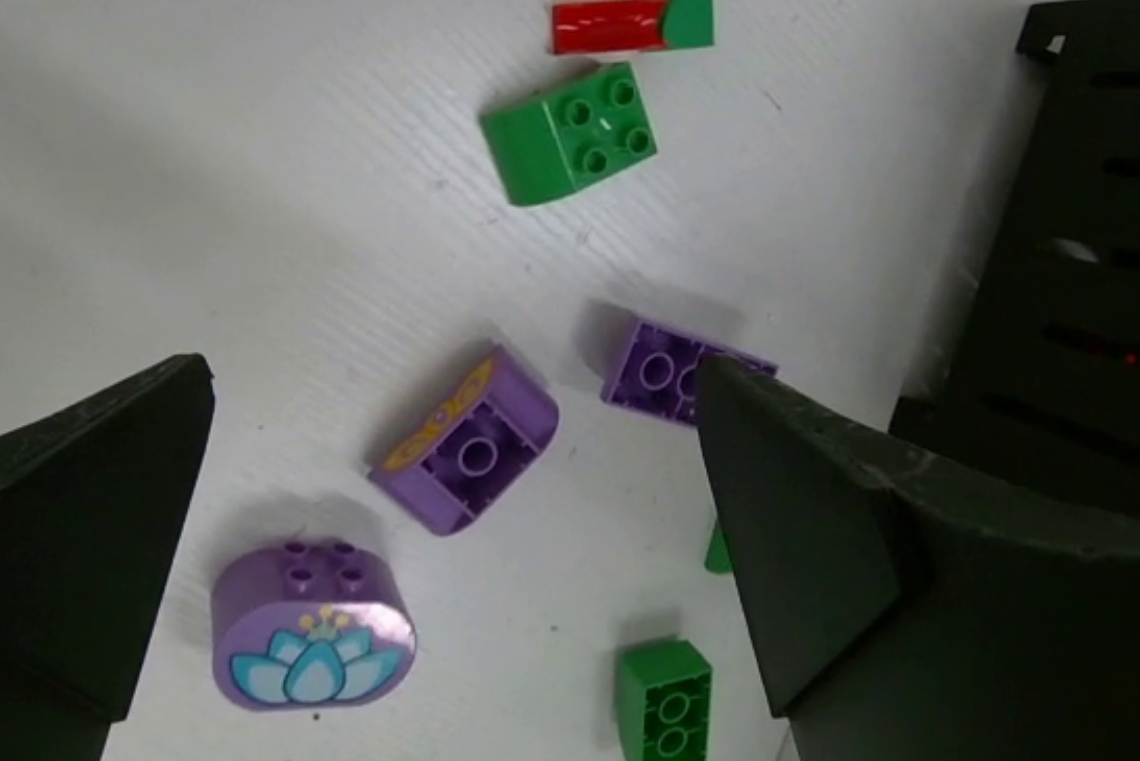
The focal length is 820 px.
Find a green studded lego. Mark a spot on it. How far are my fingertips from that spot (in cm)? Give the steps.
Where the fingertips would meet: at (446, 371), depth ~ 14.9 cm
Green studded lego: at (578, 134), depth ~ 25.5 cm
Ahead = object depth - fingertip depth = 25.5 - 14.9 = 10.6 cm
Right of the fingertips ~ 3.7 cm
Down from the fingertips ~ -6.2 cm
Total distance = sqrt(ahead**2 + right**2 + down**2) = sqrt(10.6**2 + 3.7**2 + (-6.2)**2) = 12.8 cm
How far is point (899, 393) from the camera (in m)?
0.347
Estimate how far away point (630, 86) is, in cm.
25.4
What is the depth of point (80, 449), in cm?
10.3
